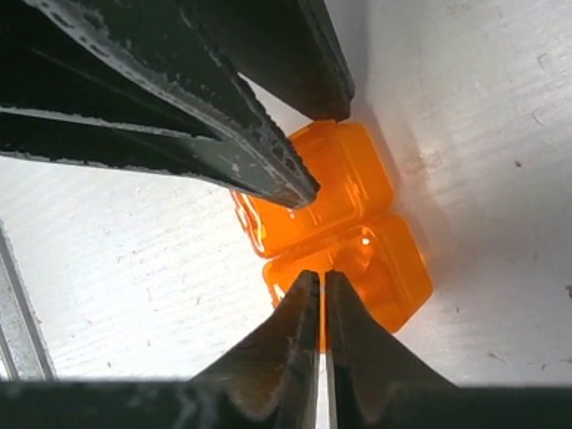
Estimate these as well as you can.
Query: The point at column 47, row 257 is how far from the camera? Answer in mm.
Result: 261 mm
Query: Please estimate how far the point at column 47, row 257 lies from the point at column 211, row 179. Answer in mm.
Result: 148 mm
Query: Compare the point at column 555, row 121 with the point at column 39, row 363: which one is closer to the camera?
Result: the point at column 555, row 121
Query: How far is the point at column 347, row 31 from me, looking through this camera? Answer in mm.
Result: 163 mm
